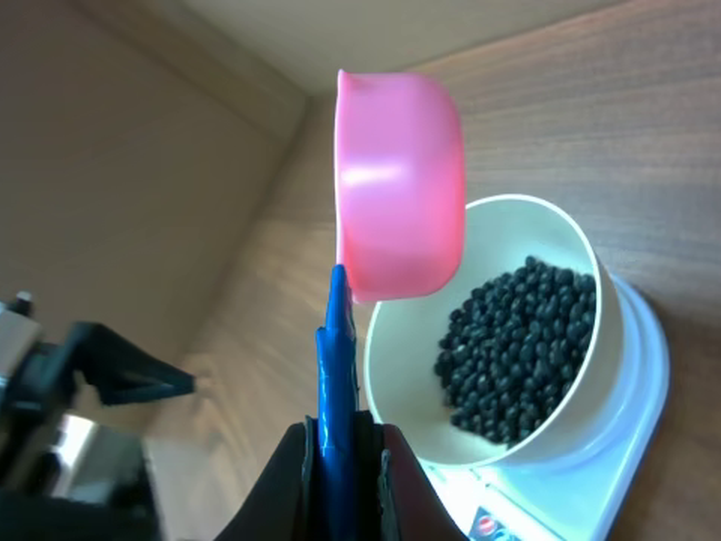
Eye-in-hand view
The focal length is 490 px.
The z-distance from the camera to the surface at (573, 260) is three hundred millimetres.
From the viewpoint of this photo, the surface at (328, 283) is six hundred thirty-seven millimetres away.
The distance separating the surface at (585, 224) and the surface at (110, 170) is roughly eight hundred four millimetres.
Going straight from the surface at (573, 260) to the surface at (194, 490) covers six hundred forty millimetres.
